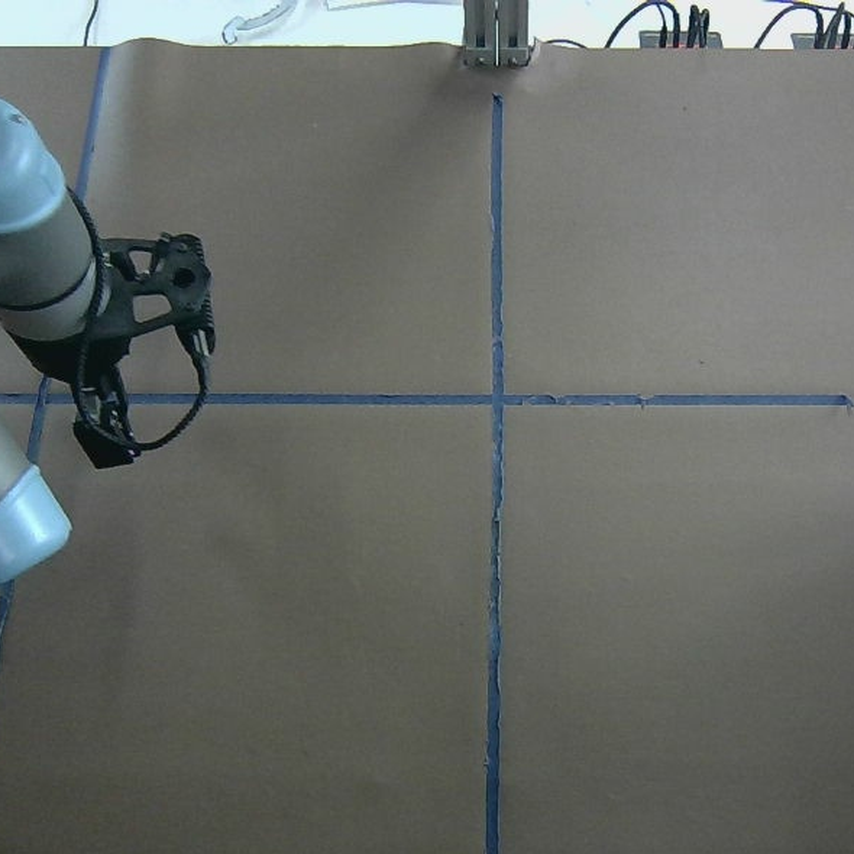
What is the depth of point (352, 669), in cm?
81.3
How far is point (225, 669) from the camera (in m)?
0.814
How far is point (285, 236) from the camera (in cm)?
95.7
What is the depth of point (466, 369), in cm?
90.7
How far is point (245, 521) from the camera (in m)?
0.858
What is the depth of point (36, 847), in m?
0.760
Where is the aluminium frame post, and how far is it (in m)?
(494, 32), 0.990 m
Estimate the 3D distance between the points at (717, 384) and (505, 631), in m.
0.294
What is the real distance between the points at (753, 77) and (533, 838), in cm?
77.4
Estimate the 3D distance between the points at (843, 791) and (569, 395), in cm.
39.8
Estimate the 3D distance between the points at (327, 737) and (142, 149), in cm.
60.2
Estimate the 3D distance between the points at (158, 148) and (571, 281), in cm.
42.5
